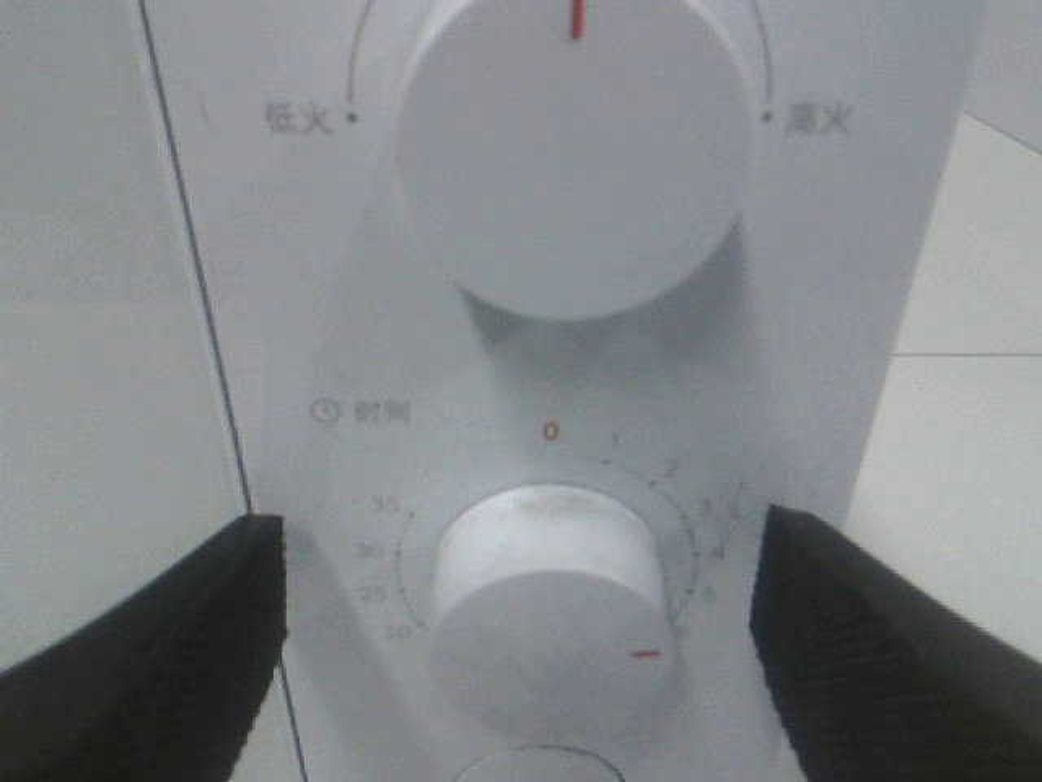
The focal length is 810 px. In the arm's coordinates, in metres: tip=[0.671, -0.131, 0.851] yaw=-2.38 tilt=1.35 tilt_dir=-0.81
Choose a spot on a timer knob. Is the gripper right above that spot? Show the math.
Timer knob: pixel (547, 613)
Where the gripper would land: (522, 570)
Gap right in the picture ≈ 0.004 m
Gap up in the picture ≈ -0.008 m
Picture right, in the arm's axes = (cos(yaw), sin(yaw)) = (cos(-2.38), sin(-2.38)) = (-0.724, -0.690)
Picture up, in the arm's axes = (-sin(yaw), cos(yaw)) = (0.690, -0.724)
Move = gap right × picture right + gap up × picture up = 0.004 × (-0.724, -0.690) + (-0.008) × (0.690, -0.724) = (-0.008, 0.003) m
Goal = tip + move = (0.671, -0.131) + (-0.008, 0.003) = (0.663, -0.128) m
Distance to move = √((-0.008)² + 0.003²) = 0.009 m
Lined up (within 0.02 m)? 0.009 < 0.02, so yes
